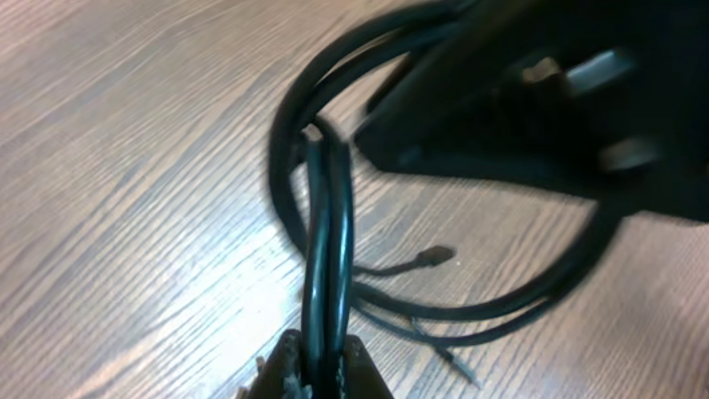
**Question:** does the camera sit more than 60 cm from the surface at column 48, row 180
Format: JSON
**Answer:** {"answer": false}

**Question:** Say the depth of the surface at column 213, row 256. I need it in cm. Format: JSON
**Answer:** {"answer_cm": 35.6}

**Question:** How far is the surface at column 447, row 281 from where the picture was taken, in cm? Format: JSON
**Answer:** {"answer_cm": 37.7}

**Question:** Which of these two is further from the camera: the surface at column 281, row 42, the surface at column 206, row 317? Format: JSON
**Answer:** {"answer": "surface at column 281, row 42"}

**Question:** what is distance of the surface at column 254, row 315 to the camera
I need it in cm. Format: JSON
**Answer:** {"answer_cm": 34.4}

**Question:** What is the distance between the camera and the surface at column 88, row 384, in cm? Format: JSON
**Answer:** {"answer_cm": 30.9}

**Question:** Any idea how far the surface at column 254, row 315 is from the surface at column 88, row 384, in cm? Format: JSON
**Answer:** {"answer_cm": 13.0}

